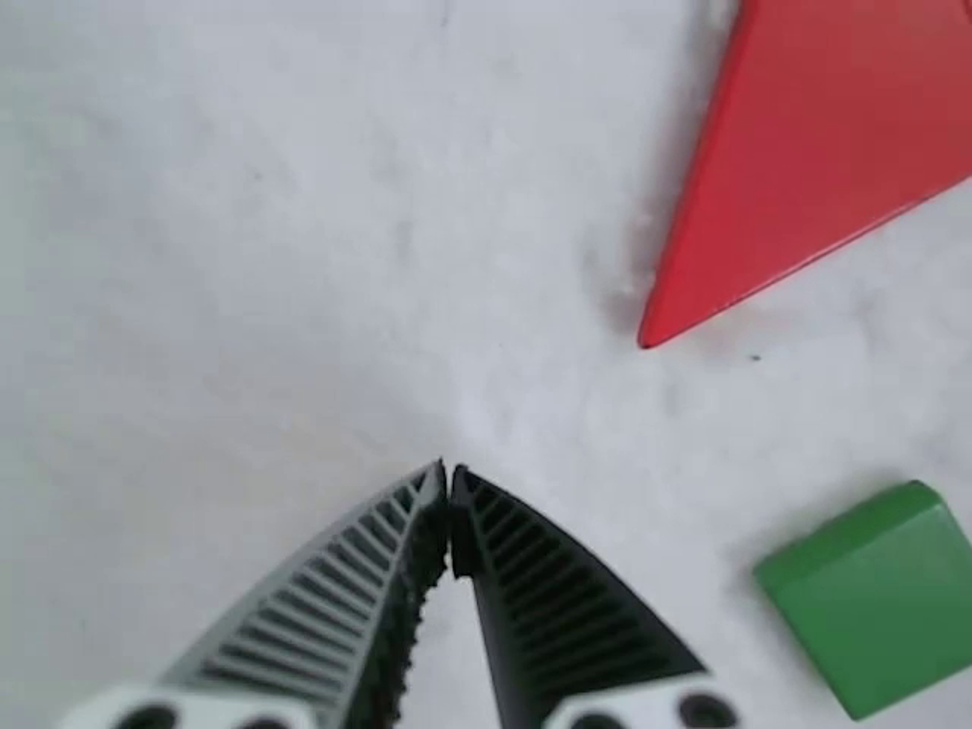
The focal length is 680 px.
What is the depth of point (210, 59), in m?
0.122
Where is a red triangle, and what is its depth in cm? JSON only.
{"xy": [839, 125], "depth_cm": 10.6}
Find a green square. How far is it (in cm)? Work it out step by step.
Location: (872, 591)
Endpoints: (838, 518), (933, 683)
Size in pixels = √((933 - 838)² + (683 - 518)²) = 190 px
True size ≈ 3.3 cm
Depth = focal length × true size / size in pixels = 680 × 3.3 / 190 = 11.8 cm
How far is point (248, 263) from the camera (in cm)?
12.9
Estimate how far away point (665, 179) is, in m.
0.120
